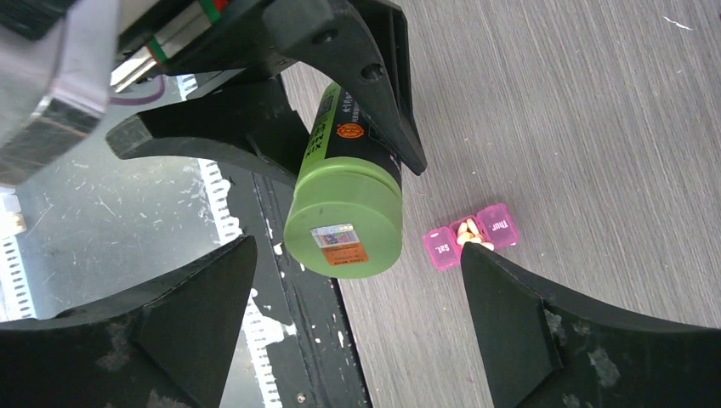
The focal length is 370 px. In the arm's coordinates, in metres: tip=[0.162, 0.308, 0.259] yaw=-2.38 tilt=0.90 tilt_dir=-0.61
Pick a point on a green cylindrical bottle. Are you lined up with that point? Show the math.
Green cylindrical bottle: pixel (343, 225)
Spot straight below the gripper: (356, 246)
Error right in the image ≈ -0.003 m
Error up in the image ≈ 0.008 m
Image right, in the arm's axes = (cos(yaw), sin(yaw)) = (cos(-2.38), sin(-2.38)) = (-0.724, -0.690)
Image up, in the arm's axes = (-sin(yaw), cos(yaw)) = (0.690, -0.724)
Move = error right × image right + error up × image up = -0.003 × (-0.724, -0.690) + 0.008 × (0.690, -0.724) = (0.008, -0.004) m
New position = tip + move = (0.162, 0.308) + (0.008, -0.004) = (0.170, 0.304) m
Length of the move = √(0.008² + (-0.004)²) = 0.009 m
Lined up (within 0.02 m)? 0.009 < 0.02, so yes
